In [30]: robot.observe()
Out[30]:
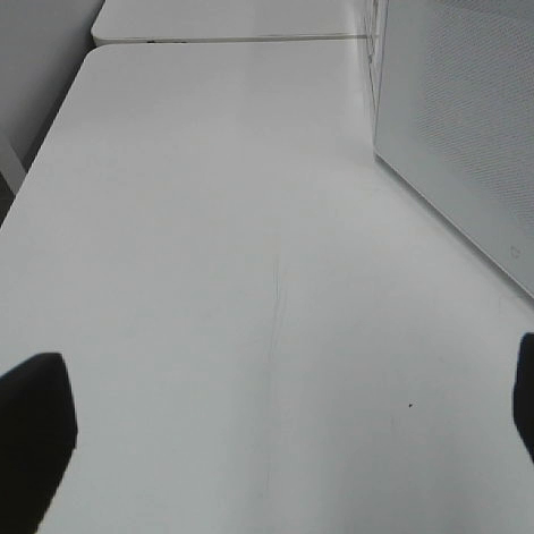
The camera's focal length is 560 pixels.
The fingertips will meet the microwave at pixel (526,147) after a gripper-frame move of 6 inches right, 0 inches up and 10 inches forward.
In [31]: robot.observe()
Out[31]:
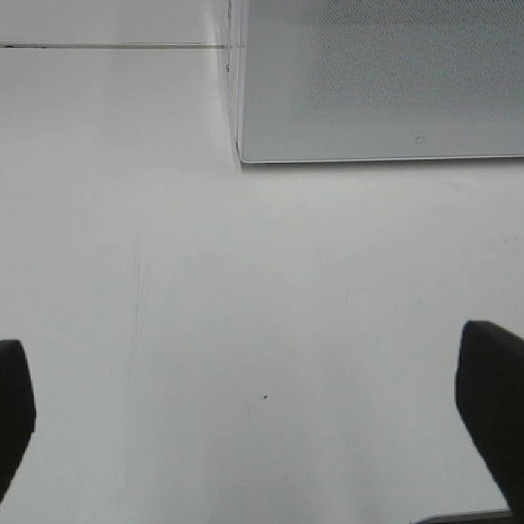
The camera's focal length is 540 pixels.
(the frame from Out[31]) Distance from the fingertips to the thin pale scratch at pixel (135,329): 12 inches.
